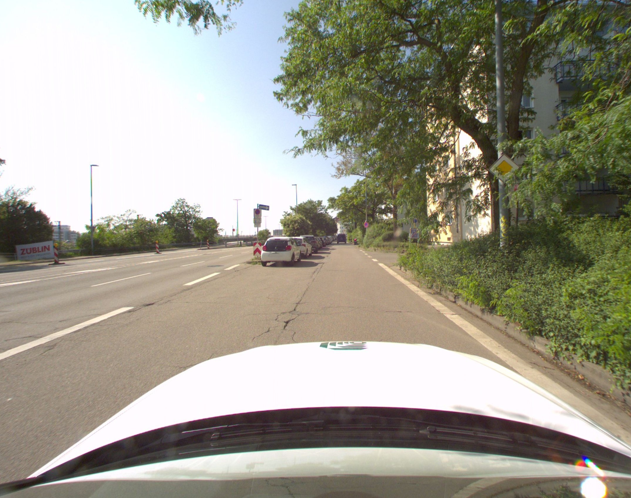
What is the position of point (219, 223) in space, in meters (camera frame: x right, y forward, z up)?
(-25.67, 79.60, 6.98)

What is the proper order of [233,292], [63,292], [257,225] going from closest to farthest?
[233,292], [63,292], [257,225]

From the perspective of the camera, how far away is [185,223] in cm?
6457

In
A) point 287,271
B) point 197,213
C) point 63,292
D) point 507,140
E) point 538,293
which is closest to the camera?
point 507,140

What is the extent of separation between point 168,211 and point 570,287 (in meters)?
63.1

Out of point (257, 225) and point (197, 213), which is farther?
point (197, 213)

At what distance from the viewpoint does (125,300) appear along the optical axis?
7.55 meters

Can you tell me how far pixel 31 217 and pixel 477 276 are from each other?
42.1 m

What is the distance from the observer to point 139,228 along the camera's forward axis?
43.9m

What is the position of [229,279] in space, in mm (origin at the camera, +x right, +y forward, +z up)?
(-3092, 10781, -1076)

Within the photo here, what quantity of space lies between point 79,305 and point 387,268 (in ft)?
33.9

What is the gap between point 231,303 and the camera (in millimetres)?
6789

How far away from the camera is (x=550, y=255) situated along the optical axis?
446 cm

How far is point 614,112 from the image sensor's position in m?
2.14

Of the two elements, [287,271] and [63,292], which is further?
[287,271]

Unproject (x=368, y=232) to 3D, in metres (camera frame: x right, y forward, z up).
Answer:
(6.00, 31.46, 1.84)

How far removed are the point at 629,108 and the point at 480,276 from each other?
3374mm

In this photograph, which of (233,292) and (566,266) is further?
(233,292)

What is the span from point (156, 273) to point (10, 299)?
510 cm

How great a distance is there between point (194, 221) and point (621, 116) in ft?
221

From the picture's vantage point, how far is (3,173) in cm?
3133

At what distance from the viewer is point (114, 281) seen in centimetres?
1096

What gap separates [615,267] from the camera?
275 cm
